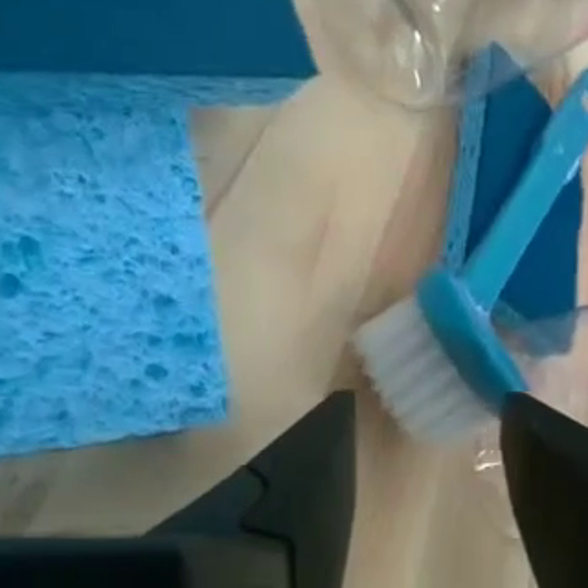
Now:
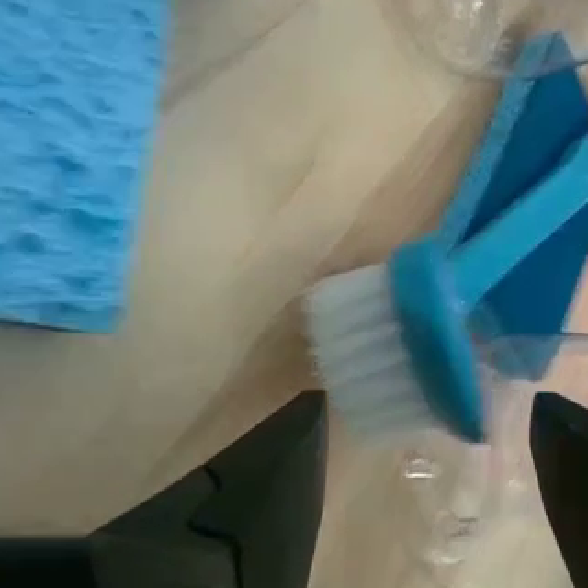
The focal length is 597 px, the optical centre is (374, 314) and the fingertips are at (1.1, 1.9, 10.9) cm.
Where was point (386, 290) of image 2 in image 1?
[418, 318]
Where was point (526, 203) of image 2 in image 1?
[512, 204]
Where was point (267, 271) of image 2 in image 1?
[319, 329]
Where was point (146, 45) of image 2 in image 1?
[186, 188]
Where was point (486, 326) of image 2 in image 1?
[509, 319]
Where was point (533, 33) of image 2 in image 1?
[472, 50]
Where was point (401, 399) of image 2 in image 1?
[457, 408]
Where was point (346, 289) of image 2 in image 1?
[386, 329]
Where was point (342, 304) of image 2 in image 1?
[387, 341]
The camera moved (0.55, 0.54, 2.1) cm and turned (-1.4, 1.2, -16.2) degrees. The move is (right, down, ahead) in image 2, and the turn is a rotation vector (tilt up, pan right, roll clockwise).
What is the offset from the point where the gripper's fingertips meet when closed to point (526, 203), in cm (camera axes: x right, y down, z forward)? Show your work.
In image 1: (512, 204)
Lens distortion: small
Corrected for the turn = (512, 204) rotated by (1.4, -1.2, 16.2) degrees = (527, 231)
Parallax in y = 231 − 203 = 28 px
Pixels from centre = 231 − 314 = -83 px
Depth = (focal length × move down − pixels from centre × move ahead) ÷ parallax = (597 × 0.54 − (-83) × 2.1) ÷ 28 = (322.38 − (-174.3)) ÷ 28 = 496.68 ÷ 28 = 17.7 cm
Right of the camera = (x − centre x) × depth ÷ focal length = (526 − 374) × 17.7 ÷ 597 = 4.5 cm
Down from the camera = (y − centre y) × depth ÷ focal length = (203 − 314) × 17.7 ÷ 597 = -3.3 cm
Offset = (right, down, depth) − fingertips = (4.5, -3.3, 17.7) − (1.1, 1.9, 10.9) = (3.4, -5.2, 6.8) cm
Is that point where the fingertips would close? no
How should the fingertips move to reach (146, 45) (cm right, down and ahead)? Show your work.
In image 1: (186, 188)
Lens distortion: small
Corrected for the turn = (186, 188) rotated by (1.4, -1.2, 16.2) degrees = (216, 122)
Parallax in y = 122 − 45 = 77 px
Pixels from centre = 122 − 314 = -192 px
Depth = (focal length × move down − pixels from centre × move ahead) ÷ parallax = (597 × 0.54 − (-192) × 2.1) ÷ 77 = (322.38 − (-403.2)) ÷ 77 = 725.58 ÷ 77 = 9.4 cm
Right of the camera = (x − centre x) × depth ÷ focal length = (146 − 374) × 9.4 ÷ 597 = -3.6 cm
Down from the camera = (y − centre y) × depth ÷ focal length = (45 − 314) × 9.4 ÷ 597 = -4.2 cm
Offset = (right, down, depth) − fingertips = (-3.6, -4.2, 9.4) − (1.1, 1.9, 10.9) = (-4.7, -6.1, -1.5) cm
Is that point where the fingertips would close? no
